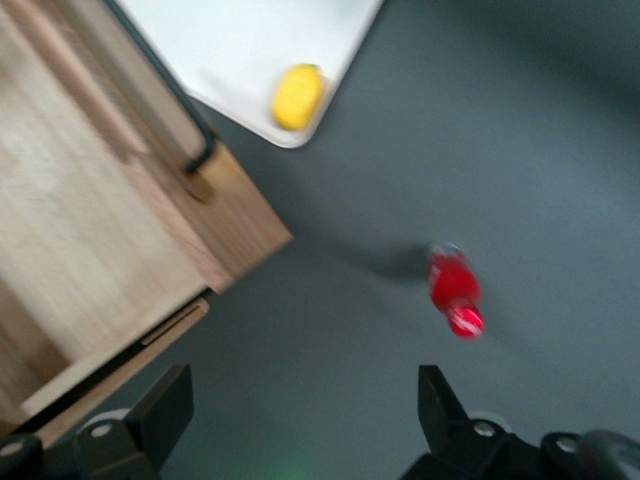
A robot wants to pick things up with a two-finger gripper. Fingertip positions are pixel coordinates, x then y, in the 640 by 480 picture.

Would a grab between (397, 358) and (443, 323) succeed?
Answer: No

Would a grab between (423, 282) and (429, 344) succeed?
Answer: No

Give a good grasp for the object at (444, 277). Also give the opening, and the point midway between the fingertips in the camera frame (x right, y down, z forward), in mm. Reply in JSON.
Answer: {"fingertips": [[425, 299], [498, 309]], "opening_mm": 66, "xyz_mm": [129, 60, 361]}

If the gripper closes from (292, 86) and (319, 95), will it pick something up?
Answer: No

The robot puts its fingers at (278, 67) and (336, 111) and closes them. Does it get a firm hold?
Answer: Yes

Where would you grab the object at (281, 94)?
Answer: [[274, 91], [323, 119]]

